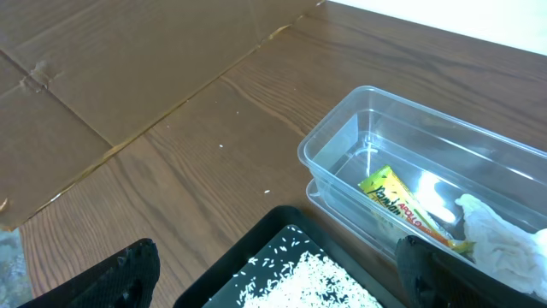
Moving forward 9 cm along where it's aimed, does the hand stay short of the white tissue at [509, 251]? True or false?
true

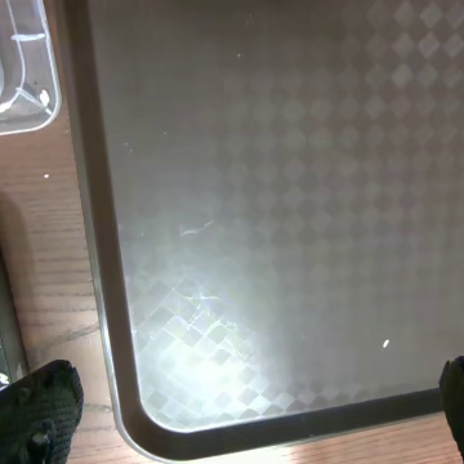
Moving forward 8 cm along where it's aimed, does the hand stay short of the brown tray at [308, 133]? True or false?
true

